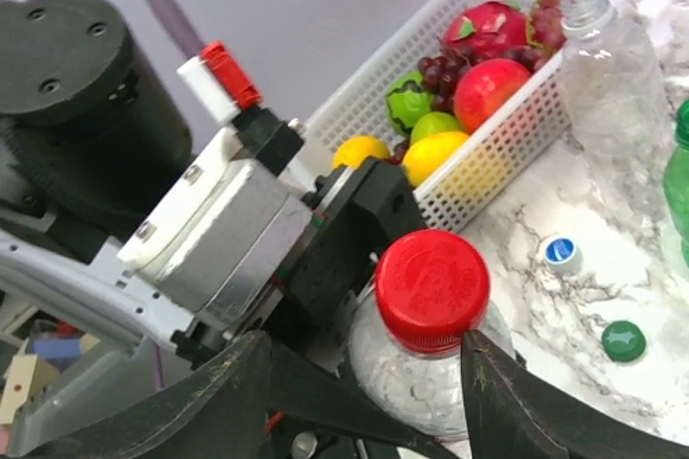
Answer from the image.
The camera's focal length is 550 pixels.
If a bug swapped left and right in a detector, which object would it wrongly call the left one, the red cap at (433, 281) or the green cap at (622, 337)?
the green cap
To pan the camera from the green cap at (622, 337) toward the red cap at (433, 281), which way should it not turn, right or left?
right
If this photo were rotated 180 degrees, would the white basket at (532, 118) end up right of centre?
no
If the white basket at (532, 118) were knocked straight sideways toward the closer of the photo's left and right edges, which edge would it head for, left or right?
right
